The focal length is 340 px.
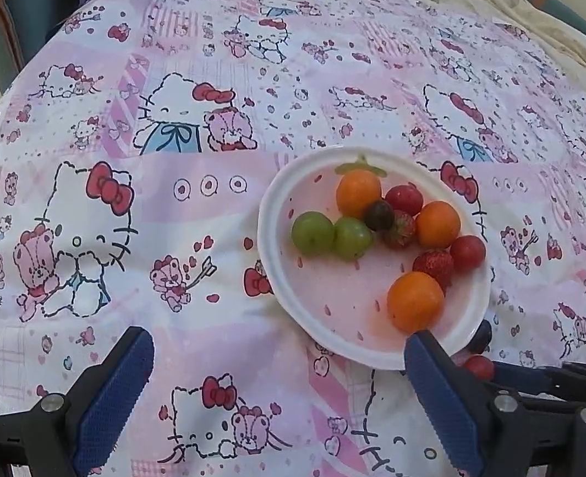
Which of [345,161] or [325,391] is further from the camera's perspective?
[345,161]

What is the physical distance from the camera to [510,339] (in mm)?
242

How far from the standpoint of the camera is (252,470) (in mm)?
165

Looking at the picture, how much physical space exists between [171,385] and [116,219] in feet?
0.411

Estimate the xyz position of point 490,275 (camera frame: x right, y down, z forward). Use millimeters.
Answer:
(168, 31, 252)

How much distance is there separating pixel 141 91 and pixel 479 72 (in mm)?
525

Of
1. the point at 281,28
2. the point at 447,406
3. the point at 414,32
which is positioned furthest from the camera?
the point at 414,32

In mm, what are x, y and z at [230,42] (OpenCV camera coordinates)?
(-78, -254, 381)

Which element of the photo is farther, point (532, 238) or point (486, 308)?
point (532, 238)

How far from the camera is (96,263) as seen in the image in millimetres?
217

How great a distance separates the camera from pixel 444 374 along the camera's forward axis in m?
0.086

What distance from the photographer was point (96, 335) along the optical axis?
17.6 centimetres

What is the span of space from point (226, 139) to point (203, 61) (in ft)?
0.485

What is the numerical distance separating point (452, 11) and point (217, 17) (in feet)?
2.301

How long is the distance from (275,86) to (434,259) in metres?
0.245

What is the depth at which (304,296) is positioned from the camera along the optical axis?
0.237 metres

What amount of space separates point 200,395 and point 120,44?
0.376 meters

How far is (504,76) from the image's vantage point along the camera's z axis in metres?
0.490

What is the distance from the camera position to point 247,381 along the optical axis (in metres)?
0.194

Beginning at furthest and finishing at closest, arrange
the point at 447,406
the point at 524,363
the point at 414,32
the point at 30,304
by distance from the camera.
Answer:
the point at 414,32, the point at 524,363, the point at 30,304, the point at 447,406

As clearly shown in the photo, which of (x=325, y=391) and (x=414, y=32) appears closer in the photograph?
(x=325, y=391)

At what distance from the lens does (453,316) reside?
24.3 centimetres

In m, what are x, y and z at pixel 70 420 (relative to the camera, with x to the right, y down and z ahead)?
(-0.053, 0.044, 0.060)
